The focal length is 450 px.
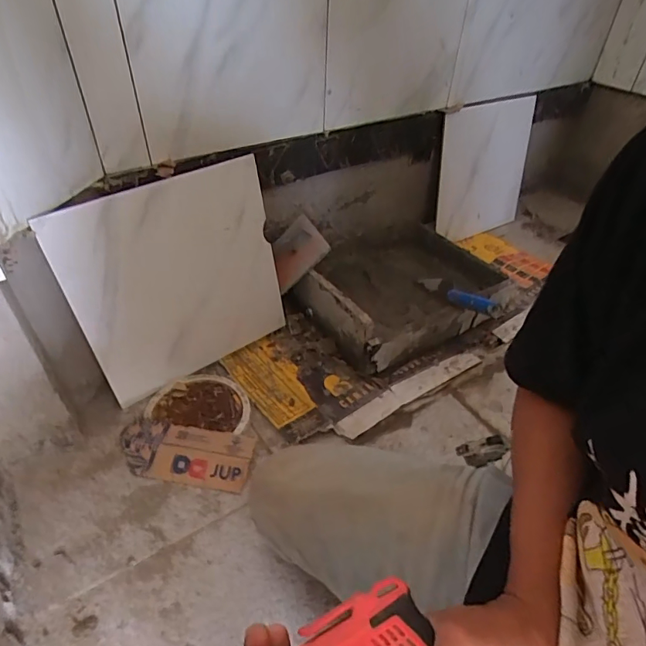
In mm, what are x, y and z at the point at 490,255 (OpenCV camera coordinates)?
(512, -207, 1385)

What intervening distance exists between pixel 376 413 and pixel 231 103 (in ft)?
2.402

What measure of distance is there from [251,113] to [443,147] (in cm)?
51.1

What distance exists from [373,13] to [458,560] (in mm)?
955

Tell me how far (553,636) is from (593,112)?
166.3 cm

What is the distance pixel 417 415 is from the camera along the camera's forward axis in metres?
0.917

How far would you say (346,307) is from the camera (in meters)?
0.943

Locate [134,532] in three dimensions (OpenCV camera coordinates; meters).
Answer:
(-0.300, 0.334, 0.722)

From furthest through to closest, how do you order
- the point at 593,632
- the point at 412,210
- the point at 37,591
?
the point at 412,210 → the point at 37,591 → the point at 593,632

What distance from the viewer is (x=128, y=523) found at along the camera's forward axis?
0.733 meters

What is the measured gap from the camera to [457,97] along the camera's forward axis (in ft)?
3.832

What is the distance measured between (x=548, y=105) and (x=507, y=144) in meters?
0.184

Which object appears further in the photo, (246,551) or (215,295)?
(215,295)

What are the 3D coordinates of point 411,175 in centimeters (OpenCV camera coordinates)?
(25.2, -41.9, 128.7)

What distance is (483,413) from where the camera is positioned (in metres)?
0.923

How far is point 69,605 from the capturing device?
2.071ft

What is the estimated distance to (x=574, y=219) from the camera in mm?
1527

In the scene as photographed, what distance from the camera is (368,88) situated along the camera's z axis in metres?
1.018

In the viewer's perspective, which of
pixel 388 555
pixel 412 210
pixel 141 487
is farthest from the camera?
pixel 412 210

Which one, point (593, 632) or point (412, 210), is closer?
point (593, 632)

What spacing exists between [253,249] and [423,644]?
2.541 ft

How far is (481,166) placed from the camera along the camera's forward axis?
134.6cm
